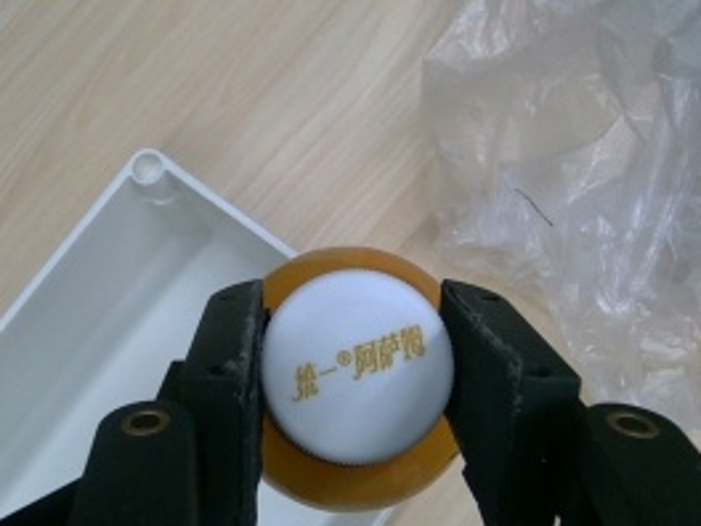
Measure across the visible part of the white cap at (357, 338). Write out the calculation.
Physical size ~ 3.1 cm
Opposite edges: (357, 269), (357, 463)
Size in the image = 463 - 269 = 194 px
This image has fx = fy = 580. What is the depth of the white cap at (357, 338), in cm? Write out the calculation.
Depth = focal length * physical size / size in the image = 580 * 3.1 / 194 = 9.3 cm
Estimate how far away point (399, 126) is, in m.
0.37
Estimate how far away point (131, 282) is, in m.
0.35
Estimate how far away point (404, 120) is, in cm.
36.7
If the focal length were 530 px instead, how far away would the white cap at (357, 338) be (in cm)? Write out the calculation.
Depth = focal length * physical size / size in the image = 530 * 3.1 / 194 = 8.5 cm
